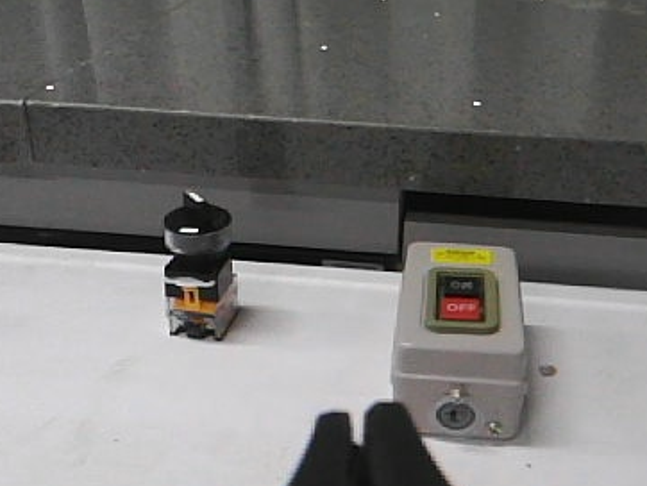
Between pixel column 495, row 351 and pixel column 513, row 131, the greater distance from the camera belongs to pixel column 513, row 131.
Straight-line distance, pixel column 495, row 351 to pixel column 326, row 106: 21.0 centimeters.
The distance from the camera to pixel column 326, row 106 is 52.4 centimeters.
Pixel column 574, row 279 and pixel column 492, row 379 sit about 17.1 centimeters from each other.
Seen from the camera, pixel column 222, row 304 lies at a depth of 46.4 centimeters.
